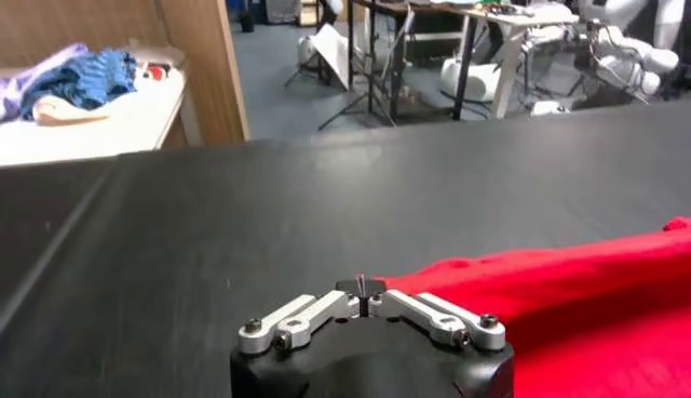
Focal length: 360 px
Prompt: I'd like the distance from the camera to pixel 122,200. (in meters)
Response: roughly 0.435 meters

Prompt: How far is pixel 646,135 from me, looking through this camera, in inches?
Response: roughly 23.0 inches

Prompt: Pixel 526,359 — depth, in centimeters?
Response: roughly 25.9 centimeters

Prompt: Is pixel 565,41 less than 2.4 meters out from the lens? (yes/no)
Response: yes

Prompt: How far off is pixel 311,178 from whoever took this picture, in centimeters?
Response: roughly 47.5 centimeters

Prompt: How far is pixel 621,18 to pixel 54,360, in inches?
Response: roughly 89.4 inches

